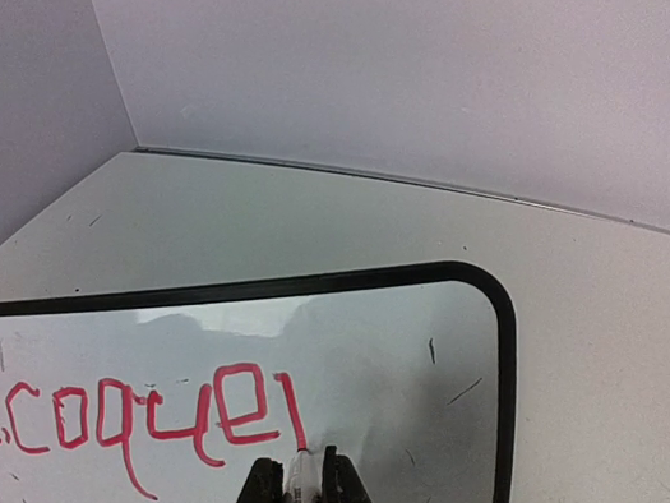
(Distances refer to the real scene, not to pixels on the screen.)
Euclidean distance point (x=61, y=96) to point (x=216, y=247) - 43.0 cm
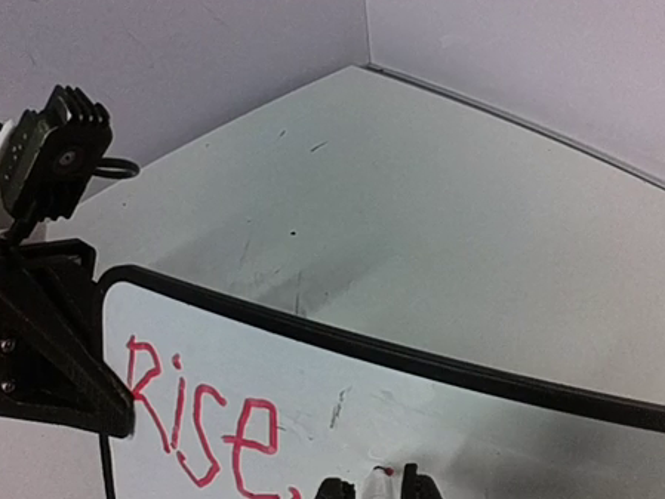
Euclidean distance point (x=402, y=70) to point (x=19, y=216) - 65.1 cm
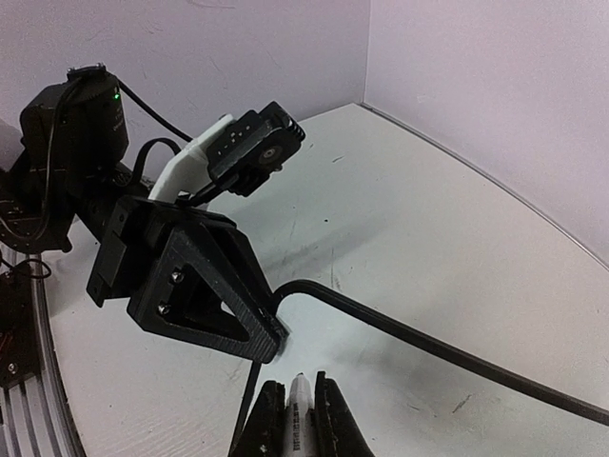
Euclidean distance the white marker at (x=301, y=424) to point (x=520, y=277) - 42.5 cm
